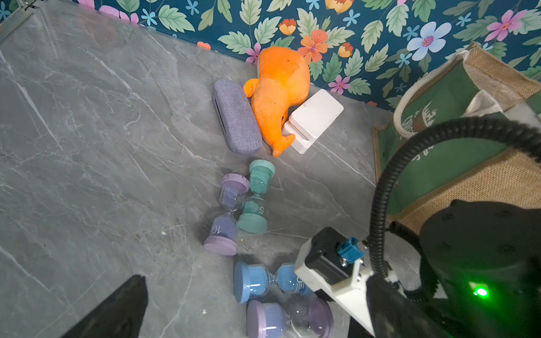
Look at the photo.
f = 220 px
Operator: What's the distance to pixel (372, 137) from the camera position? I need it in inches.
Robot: Roughly 22.6 in from the viewpoint.
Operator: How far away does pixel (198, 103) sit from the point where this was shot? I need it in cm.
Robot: 41.4 cm from the camera.
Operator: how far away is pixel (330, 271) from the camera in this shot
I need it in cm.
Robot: The depth is 19.5 cm.
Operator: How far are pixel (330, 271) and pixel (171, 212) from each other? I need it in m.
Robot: Roughly 0.221 m in a straight line.
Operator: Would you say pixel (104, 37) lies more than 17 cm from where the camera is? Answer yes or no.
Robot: yes
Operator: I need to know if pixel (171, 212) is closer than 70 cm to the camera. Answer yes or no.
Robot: yes
